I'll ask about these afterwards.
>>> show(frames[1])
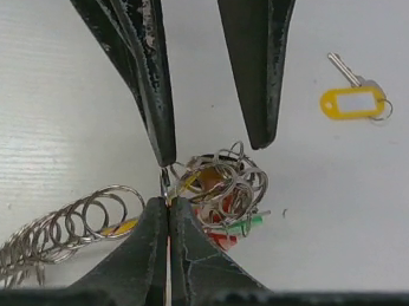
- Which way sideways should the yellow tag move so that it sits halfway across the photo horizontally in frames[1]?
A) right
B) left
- B) left
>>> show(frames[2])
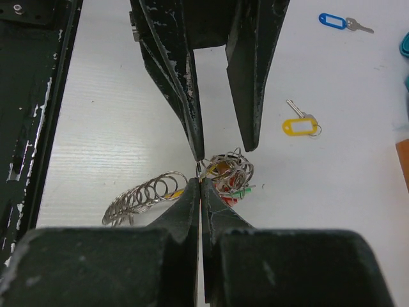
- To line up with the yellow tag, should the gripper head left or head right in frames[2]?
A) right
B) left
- A) right
